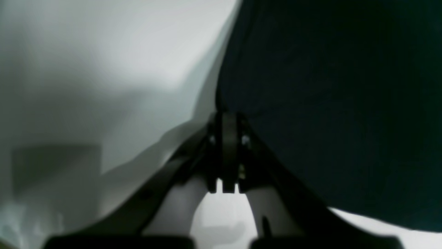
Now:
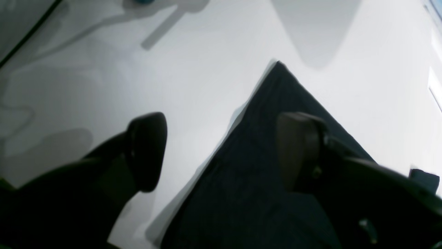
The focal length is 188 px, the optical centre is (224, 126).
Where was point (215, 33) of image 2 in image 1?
out of view
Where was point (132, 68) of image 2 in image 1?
out of view
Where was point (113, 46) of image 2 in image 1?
out of view
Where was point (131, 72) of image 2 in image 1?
out of view
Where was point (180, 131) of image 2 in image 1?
[67, 21]
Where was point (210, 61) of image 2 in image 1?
out of view
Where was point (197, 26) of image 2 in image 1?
out of view
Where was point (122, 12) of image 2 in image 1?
out of view
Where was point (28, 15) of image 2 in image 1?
out of view
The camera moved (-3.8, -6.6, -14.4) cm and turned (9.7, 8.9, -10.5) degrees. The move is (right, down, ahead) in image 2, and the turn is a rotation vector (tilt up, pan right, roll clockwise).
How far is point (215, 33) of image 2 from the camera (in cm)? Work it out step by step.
In image 1: out of view, so can't triangulate
Depth by eye ≈ 27.6 cm
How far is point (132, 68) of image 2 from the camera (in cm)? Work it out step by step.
In image 1: out of view, so can't triangulate
Depth by eye ≈ 22.9 cm
